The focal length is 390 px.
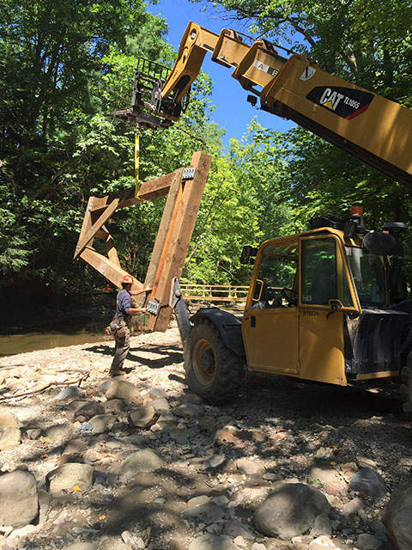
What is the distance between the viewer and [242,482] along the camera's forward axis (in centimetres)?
353

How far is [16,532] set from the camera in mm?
2740

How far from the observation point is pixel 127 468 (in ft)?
11.9

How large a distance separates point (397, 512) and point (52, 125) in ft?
66.5

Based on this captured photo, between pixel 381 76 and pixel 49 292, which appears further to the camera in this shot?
pixel 49 292

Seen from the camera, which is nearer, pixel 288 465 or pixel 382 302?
pixel 288 465

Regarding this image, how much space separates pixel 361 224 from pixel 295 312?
4.34 ft

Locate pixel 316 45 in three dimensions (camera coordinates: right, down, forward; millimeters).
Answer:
(3507, -7274, 12367)

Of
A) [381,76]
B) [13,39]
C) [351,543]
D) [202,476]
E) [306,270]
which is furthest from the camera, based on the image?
[13,39]

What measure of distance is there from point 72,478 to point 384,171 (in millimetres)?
4650

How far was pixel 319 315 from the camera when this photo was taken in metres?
4.48

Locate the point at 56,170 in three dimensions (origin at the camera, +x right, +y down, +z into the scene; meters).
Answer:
(-6.80, -4.73, 17.66)

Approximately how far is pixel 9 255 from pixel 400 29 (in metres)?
14.0

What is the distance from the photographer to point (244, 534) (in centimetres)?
274

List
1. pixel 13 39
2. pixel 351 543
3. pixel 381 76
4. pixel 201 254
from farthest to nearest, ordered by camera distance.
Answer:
pixel 201 254 → pixel 13 39 → pixel 381 76 → pixel 351 543

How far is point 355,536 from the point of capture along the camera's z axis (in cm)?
270

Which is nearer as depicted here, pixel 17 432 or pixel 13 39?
pixel 17 432

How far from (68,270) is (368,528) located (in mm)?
20457

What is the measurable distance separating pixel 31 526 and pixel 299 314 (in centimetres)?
335

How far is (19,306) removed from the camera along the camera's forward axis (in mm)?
23031

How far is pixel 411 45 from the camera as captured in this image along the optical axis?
33.0ft

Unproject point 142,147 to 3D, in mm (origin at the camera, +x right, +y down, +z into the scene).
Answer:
(-2958, -5976, 18234)

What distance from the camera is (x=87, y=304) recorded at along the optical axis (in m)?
26.8
